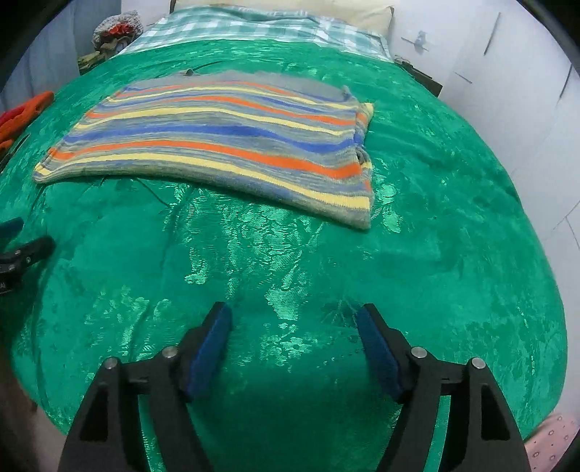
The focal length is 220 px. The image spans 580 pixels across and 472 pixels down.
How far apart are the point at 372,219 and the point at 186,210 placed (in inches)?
5.14

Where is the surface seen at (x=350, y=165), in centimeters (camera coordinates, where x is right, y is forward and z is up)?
(4.3, 16.5, 6.7)

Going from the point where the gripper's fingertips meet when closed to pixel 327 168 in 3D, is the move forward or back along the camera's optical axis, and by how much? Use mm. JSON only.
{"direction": "forward", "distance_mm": 35}

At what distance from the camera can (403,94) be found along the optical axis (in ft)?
1.20

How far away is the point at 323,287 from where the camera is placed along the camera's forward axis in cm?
12.6

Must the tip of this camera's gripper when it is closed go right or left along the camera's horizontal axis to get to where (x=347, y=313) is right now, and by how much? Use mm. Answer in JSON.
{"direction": "right", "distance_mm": 28}

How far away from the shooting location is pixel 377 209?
0.16 m

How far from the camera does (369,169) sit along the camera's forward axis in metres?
0.18

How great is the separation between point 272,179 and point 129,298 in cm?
12.0

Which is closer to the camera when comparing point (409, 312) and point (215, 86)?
point (409, 312)

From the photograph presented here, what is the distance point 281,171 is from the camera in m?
0.15

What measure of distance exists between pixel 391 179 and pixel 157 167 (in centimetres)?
20.1

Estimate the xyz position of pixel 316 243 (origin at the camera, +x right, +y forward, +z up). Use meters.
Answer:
(0.012, 0.140, 0.004)

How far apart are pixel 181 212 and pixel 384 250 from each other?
13.9 centimetres

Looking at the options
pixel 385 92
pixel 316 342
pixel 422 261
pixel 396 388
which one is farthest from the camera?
pixel 385 92

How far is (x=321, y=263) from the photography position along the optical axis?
0.13 m

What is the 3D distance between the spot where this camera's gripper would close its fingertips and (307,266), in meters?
0.03

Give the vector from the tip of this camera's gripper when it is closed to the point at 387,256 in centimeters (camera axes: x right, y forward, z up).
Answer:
(6.1, 1.4, 3.2)

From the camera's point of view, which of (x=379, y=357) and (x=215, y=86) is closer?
(x=379, y=357)

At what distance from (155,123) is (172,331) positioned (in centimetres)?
20.5

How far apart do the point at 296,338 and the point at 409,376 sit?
0.06m

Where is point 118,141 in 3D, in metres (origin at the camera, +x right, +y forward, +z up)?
(-0.181, 0.153, 0.110)

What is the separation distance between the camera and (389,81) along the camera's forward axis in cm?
41.7

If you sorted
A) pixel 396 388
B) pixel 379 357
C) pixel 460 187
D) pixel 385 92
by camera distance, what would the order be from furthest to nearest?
pixel 385 92 → pixel 460 187 → pixel 379 357 → pixel 396 388

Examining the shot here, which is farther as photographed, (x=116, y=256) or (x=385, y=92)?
(x=385, y=92)

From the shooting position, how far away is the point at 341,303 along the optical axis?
0.12 metres

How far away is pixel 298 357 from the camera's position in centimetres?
10.4
